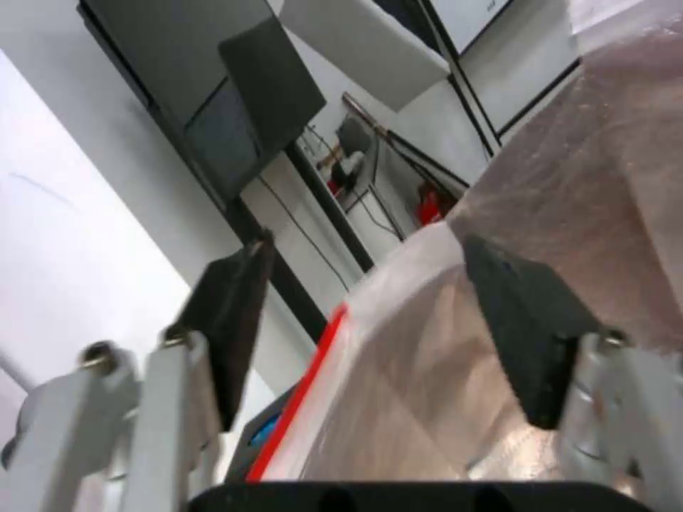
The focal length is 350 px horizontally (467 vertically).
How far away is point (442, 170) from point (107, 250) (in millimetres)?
2328

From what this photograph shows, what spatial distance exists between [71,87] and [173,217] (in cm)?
26.2

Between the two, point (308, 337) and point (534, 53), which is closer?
point (308, 337)

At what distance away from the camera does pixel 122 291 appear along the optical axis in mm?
768

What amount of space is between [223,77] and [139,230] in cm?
36.4

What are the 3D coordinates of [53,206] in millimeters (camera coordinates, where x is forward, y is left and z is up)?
(707, 590, 79)

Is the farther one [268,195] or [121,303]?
[268,195]

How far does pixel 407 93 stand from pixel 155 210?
1.194 m

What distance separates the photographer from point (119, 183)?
689mm

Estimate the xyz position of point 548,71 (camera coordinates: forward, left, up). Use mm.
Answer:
(2417, -1467, 989)

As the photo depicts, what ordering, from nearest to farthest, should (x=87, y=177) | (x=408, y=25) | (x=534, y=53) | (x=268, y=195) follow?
(x=87, y=177) < (x=268, y=195) < (x=408, y=25) < (x=534, y=53)

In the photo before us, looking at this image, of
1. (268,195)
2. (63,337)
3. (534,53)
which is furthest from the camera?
(534,53)

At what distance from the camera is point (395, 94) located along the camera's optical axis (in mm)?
1614

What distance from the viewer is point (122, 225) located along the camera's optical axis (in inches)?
27.63

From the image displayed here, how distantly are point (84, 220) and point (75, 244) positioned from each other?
61 millimetres

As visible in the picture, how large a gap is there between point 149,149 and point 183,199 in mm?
107

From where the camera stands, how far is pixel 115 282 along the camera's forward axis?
2.501 ft

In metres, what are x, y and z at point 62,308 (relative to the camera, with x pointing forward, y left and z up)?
(0.812, 0.655, -0.089)

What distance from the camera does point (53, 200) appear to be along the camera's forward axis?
702 millimetres

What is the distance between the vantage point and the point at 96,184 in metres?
0.674

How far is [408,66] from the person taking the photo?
140.4 centimetres

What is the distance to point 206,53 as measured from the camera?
847 millimetres

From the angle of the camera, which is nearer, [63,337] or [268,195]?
[63,337]
